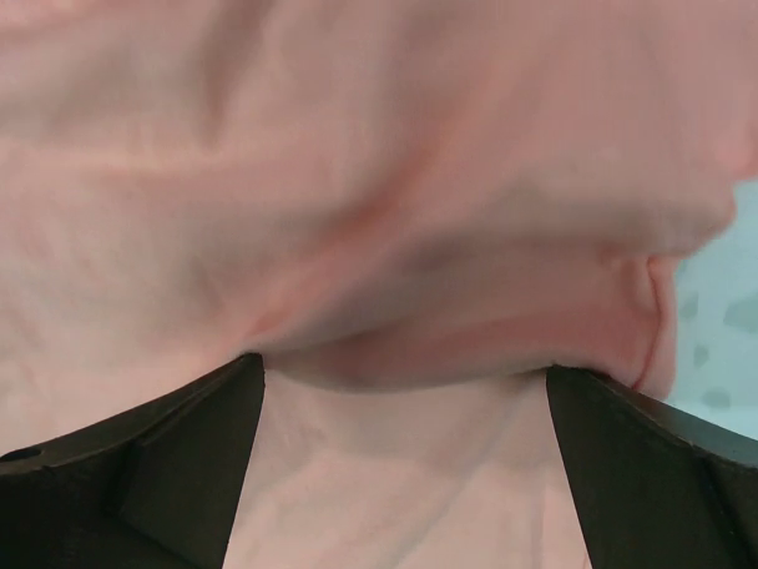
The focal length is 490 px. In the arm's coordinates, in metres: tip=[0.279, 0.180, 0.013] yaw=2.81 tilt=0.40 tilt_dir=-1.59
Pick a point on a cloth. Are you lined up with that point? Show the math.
Cloth: at (425, 202)
Spot straight below the gripper: (404, 366)
Offset right in the image: about 0.006 m
Offset up in the image: about 0.052 m
Image right, in the arm's axes = (cos(yaw), sin(yaw)) = (cos(2.81), sin(2.81)) = (-0.946, 0.326)
Image up, in the arm's axes = (-sin(yaw), cos(yaw)) = (-0.326, -0.946)
Move = offset right * image right + offset up * image up = 0.006 * (-0.946, 0.326) + 0.052 * (-0.326, -0.946) = (-0.023, -0.047) m
Goal = tip + move = (0.279, 0.180) + (-0.023, -0.047) = (0.256, 0.133) m
Length of the move = sqrt((-0.023)^2 + (-0.047)^2) = 0.052 m
Lined up (within 0.02 m)? 0.052 >= 0.02, so no
